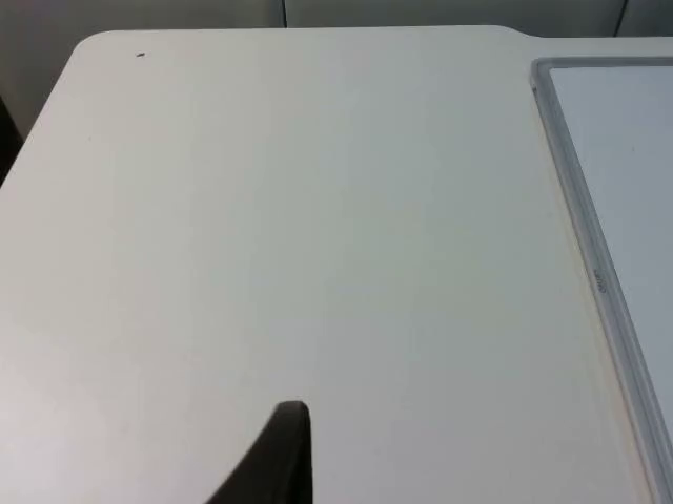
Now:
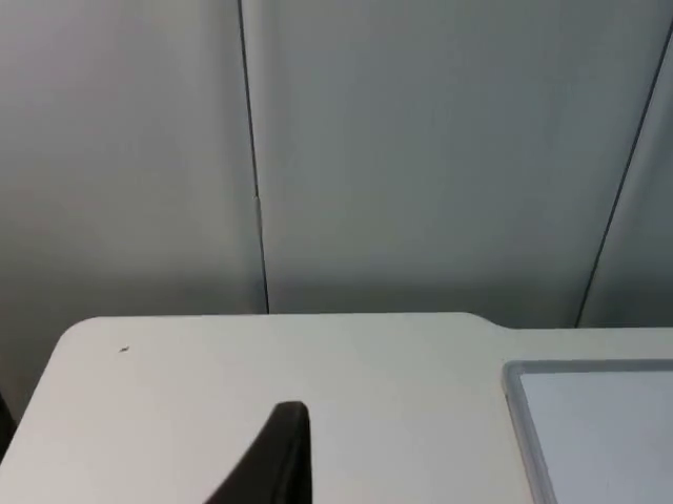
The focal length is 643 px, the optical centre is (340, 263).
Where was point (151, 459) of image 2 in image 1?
[173, 140]
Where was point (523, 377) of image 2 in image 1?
[553, 71]
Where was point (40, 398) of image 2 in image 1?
[59, 94]
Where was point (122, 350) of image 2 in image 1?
[140, 55]
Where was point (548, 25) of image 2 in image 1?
out of view
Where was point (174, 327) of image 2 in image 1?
[189, 39]
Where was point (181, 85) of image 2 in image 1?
out of view
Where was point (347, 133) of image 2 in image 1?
out of view
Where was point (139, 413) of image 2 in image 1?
[158, 105]
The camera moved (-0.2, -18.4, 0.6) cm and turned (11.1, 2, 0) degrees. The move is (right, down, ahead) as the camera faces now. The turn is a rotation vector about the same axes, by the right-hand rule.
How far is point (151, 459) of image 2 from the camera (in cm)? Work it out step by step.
In image 1: (173, 140)
Lens distortion: small
Corrected for the turn = (173, 140) rotated by (-11.1, -2, 0) degrees = (152, 265)
Disparity in y = 265 − 459 = -194 px
Pixels from centre = 265 − 263 = 2 px
Depth = (focal length × move down − pixels from centre × move ahead) / disparity = (643 × (-18.4) − 2 × 0.6) / (-194) = (-11831.2 − 1.2) / (-194) = -11832.4 / (-194) = 61.0 cm
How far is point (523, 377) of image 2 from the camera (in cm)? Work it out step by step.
In image 1: (553, 71)
Lens distortion: small
Corrected for the turn = (553, 71) rotated by (-11.1, -2, 0) degrees = (521, 202)
Disparity in y = 202 − 377 = -175 px
Pixels from centre = 202 − 263 = -61 px
Depth = (focal length × move down − pixels from centre × move ahead) / disparity = (643 × (-18.4) − (-61) × 0.6) / (-175) = (-11831.2 − (-36.6)) / (-175) = -11794.6 / (-175) = 67.4 cm
